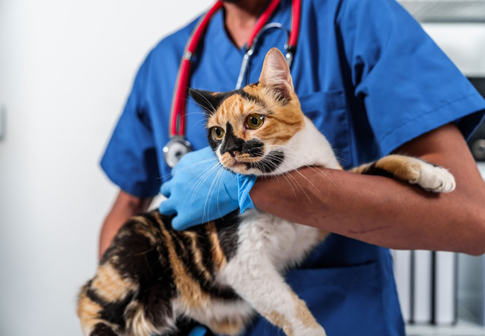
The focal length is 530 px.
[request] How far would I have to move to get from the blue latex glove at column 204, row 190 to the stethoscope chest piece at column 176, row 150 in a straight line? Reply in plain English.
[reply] That's roughly 84 millimetres.
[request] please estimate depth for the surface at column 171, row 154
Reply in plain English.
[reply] Looks like 725 millimetres.
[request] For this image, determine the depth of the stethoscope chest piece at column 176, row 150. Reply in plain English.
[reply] Close to 724 millimetres.
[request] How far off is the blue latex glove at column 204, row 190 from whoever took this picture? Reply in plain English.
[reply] Maybe 674 millimetres.
